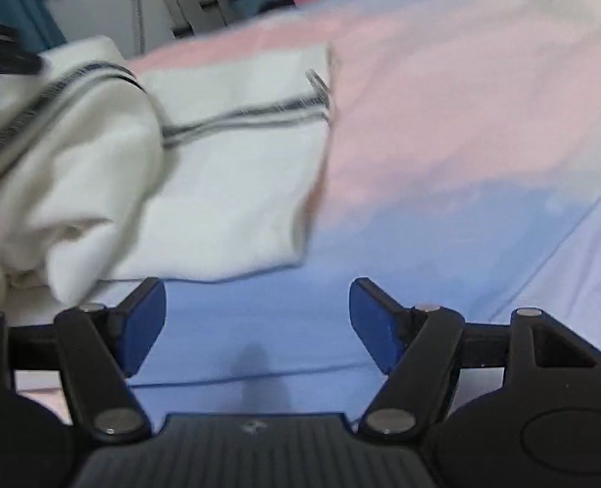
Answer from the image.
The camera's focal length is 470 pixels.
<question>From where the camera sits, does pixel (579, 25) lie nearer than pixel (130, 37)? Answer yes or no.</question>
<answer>yes</answer>
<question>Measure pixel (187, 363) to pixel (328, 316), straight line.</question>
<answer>They're about 8 cm apart.</answer>
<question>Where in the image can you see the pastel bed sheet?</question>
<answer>(468, 115)</answer>
